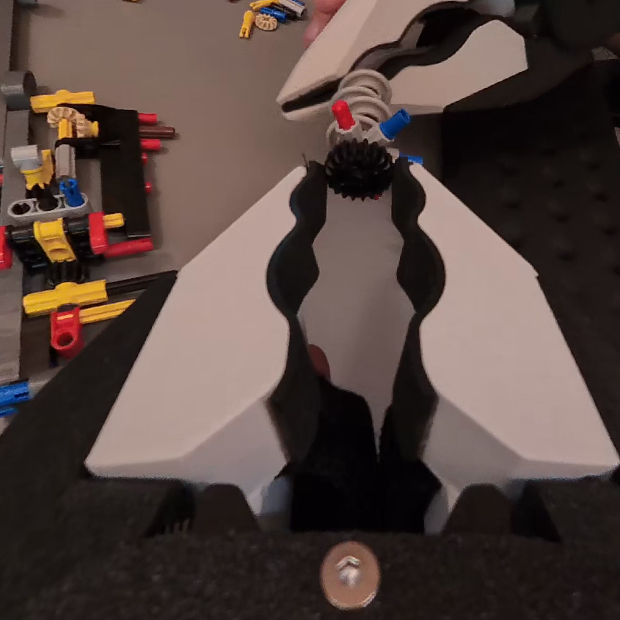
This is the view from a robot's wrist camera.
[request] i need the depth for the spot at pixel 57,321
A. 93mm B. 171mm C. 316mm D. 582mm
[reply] B
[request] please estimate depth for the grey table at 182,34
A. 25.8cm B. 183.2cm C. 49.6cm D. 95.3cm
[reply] A
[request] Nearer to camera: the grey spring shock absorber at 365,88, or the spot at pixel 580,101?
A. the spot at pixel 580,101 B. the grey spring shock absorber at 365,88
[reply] B
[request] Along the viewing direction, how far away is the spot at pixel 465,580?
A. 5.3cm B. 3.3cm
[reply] A
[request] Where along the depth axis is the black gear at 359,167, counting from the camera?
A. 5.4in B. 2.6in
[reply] A
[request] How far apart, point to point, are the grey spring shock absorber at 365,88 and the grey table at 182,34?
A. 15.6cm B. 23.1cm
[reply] A
